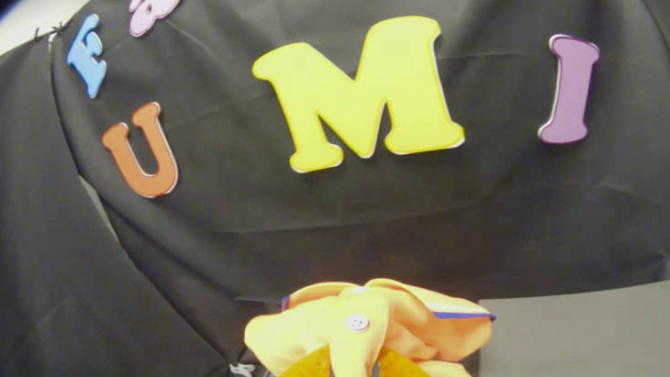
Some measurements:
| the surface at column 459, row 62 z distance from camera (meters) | 0.48 |
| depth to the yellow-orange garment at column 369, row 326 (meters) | 0.12 |
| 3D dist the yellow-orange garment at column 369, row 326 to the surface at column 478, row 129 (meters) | 0.54 |
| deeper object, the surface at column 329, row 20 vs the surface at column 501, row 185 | surface at column 501, row 185 |
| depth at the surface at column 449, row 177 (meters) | 0.60 |
